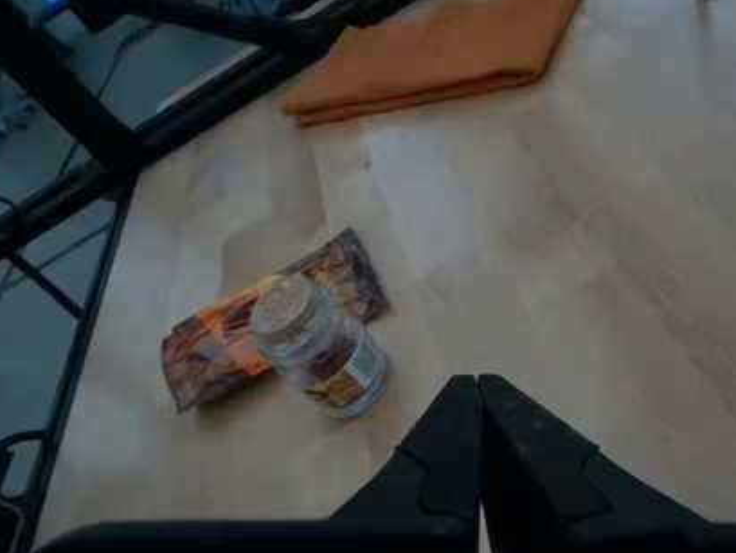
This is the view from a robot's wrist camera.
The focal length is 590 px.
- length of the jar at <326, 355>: 67 mm.
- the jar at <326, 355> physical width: 36 mm.
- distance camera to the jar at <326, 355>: 241 mm.
